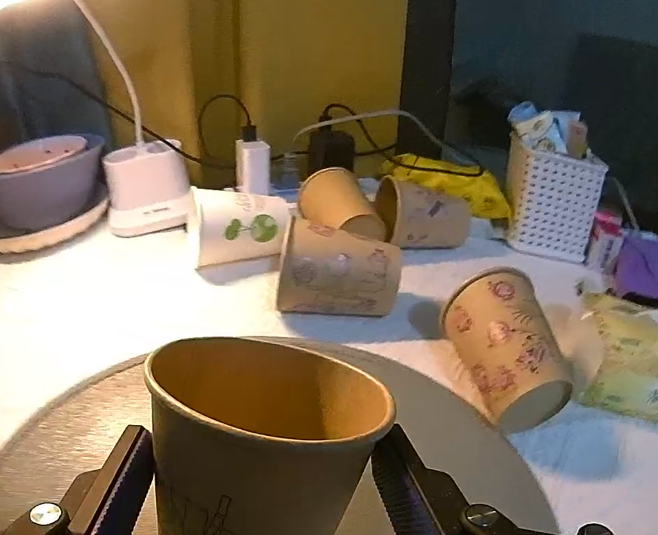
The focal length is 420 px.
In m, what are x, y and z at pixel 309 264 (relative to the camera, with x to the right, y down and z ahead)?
(-0.013, -0.002, 0.284)

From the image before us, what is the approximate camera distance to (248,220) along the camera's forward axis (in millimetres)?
351

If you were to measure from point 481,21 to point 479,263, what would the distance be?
322mm

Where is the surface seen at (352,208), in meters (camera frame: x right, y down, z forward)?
(0.021, -0.053, 0.376)

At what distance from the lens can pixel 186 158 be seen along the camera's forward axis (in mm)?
459

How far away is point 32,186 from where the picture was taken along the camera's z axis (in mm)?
344

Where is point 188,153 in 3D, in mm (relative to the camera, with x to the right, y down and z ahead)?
(-157, -135, 457)

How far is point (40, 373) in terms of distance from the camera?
234 mm

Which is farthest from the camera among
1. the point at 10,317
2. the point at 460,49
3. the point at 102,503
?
the point at 460,49

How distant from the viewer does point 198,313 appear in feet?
1.02

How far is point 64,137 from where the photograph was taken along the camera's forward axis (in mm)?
431

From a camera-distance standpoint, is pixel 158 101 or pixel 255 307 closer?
pixel 255 307

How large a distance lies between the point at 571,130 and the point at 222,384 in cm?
44.5

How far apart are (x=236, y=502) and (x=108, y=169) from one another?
430mm

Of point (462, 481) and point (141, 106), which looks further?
point (141, 106)

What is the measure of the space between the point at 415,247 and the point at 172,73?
313 millimetres

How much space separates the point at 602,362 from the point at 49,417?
0.35 metres

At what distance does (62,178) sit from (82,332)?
7.45 inches

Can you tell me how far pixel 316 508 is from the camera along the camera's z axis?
9.0 cm

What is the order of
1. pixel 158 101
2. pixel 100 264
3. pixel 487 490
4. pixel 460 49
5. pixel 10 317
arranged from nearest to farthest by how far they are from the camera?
pixel 487 490 → pixel 10 317 → pixel 100 264 → pixel 158 101 → pixel 460 49

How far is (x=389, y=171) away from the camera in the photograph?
0.49m

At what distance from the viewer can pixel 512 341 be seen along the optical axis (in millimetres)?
221

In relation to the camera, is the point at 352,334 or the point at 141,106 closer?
the point at 352,334
